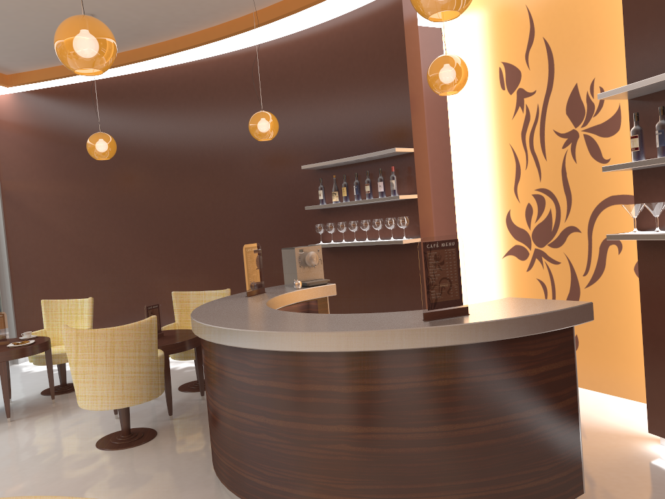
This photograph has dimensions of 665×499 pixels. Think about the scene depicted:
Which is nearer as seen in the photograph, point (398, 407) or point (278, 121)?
point (398, 407)

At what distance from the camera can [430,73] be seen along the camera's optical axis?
417 centimetres

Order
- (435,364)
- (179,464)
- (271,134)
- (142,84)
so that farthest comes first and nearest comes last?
(142,84), (271,134), (179,464), (435,364)

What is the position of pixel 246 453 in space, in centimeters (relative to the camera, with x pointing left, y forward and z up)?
(48, 323, -114)

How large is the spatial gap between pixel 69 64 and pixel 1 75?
19.4 feet

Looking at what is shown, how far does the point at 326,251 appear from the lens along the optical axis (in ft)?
21.3

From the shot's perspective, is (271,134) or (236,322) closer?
(236,322)

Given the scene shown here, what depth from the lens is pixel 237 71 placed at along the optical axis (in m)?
6.97

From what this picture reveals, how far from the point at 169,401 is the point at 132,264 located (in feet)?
10.2

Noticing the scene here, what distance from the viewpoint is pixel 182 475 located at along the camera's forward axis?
3915mm

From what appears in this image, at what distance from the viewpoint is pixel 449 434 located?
2783 mm

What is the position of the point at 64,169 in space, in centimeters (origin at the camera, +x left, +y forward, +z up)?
(367, 790, 110)

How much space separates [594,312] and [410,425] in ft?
9.17

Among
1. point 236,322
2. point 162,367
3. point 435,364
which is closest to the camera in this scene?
point 435,364

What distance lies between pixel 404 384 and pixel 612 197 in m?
2.86

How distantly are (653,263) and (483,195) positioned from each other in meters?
2.43

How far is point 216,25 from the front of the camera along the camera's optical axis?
662 centimetres

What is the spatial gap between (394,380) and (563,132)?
3214 millimetres

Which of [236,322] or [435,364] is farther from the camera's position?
[236,322]

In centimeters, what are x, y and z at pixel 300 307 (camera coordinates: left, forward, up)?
(28, 499, -50)

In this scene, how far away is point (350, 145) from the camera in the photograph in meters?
6.15

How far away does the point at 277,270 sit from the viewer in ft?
22.7

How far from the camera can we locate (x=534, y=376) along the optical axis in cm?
287
